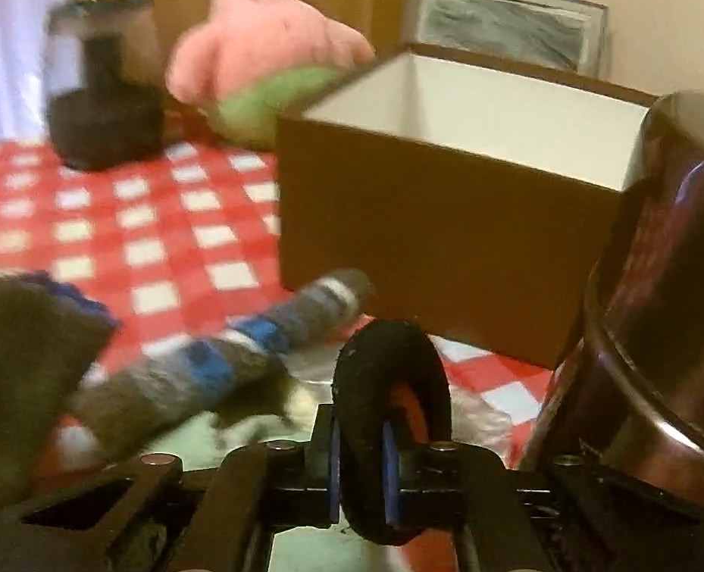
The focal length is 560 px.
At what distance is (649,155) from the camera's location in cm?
11.1

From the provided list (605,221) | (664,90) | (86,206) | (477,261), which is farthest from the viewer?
(664,90)

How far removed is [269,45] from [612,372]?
1.470 feet

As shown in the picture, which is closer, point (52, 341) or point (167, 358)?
point (52, 341)

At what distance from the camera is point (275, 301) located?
35.4cm

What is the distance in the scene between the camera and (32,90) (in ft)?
3.988

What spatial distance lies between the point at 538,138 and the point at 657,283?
0.405 metres

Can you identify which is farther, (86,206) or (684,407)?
(86,206)

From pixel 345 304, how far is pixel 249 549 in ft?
0.643

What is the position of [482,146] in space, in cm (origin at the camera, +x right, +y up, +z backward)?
(12.0, 12.8, -50.3)

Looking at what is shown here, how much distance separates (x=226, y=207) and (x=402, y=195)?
20.0 centimetres

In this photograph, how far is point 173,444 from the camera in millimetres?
207

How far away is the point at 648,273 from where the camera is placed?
11.1cm

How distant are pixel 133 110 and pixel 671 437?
1.649 ft

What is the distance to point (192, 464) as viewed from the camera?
7.96 inches

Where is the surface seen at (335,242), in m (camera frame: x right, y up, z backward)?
(-0.010, 0.025, -0.326)

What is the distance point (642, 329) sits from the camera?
112mm

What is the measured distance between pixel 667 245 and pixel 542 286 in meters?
0.186

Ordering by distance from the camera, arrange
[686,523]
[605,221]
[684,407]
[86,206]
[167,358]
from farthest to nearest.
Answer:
[86,206], [605,221], [167,358], [684,407], [686,523]

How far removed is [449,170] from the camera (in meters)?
0.271

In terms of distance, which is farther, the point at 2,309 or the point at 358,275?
the point at 358,275

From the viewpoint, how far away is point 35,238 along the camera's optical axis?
0.396m

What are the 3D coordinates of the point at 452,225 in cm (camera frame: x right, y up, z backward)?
(5.2, 3.1, -28.8)
